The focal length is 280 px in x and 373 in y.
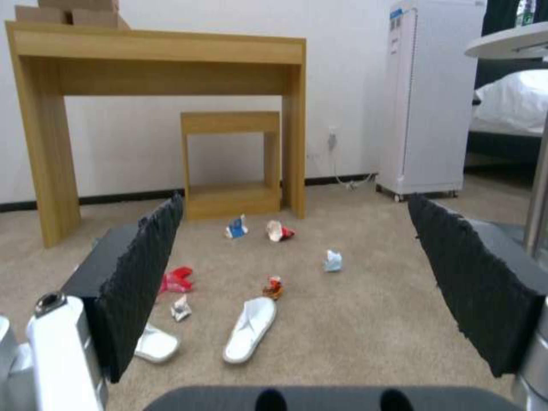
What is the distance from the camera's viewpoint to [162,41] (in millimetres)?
1324

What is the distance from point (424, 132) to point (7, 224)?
8.698 feet

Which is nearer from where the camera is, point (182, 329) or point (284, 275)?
point (182, 329)

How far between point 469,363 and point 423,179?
1.372m

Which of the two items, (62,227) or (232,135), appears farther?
(232,135)

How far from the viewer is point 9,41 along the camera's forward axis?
1.162 m

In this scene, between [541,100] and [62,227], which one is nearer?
[62,227]

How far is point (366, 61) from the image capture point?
2.269m

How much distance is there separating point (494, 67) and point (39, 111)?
3.409 meters

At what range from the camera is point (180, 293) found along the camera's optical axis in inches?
39.97

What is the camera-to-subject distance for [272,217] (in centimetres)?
168.0

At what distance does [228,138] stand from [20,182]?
1.364 m

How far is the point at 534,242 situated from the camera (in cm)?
123.9

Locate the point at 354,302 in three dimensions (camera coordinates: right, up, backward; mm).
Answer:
(285, -261, -976)

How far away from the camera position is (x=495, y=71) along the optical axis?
8.135 ft

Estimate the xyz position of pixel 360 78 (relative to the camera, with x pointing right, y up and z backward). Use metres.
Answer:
(0.719, 0.800, -2.283)

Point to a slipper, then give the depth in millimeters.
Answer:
(249, 330), 819 millimeters

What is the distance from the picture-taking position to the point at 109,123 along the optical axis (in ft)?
6.096
